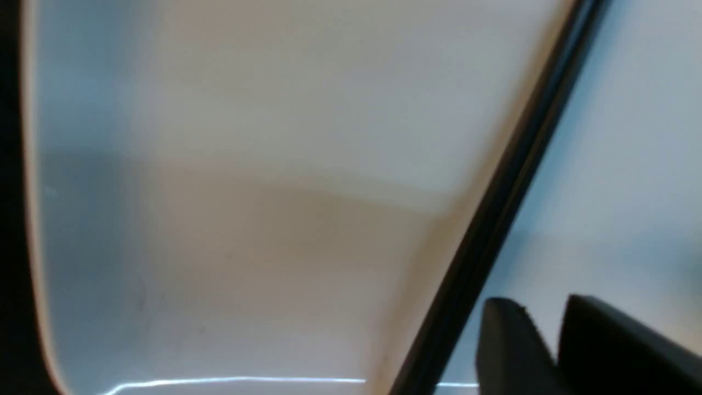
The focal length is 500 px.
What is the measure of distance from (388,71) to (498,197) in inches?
2.35

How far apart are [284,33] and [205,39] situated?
0.022m

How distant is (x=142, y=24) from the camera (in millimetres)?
139

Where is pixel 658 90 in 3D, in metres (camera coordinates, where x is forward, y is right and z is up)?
(0.171, 0.102, 0.040)

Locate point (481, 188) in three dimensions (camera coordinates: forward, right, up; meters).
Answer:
(0.176, 0.043, 0.006)

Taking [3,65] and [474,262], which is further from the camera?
[474,262]

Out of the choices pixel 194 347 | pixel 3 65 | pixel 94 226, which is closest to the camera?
pixel 3 65

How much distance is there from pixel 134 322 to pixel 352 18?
129 millimetres

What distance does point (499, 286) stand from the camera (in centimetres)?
19.9

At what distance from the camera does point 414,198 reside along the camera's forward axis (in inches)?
6.88

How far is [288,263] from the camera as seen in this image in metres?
0.179

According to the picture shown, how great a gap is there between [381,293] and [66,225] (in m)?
0.110

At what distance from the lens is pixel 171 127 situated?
0.152 meters

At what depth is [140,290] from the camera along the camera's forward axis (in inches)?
6.91

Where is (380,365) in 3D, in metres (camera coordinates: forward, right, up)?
(0.208, 0.008, -0.066)

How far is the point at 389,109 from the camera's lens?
0.159m

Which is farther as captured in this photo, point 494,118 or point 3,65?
point 494,118

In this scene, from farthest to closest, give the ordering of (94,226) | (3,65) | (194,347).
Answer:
(194,347), (94,226), (3,65)

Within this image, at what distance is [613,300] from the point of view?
0.209 metres

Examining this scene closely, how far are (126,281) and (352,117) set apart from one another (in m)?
0.096

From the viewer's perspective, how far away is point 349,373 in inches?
8.14

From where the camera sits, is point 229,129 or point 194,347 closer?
point 229,129

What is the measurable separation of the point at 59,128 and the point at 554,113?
0.154 meters
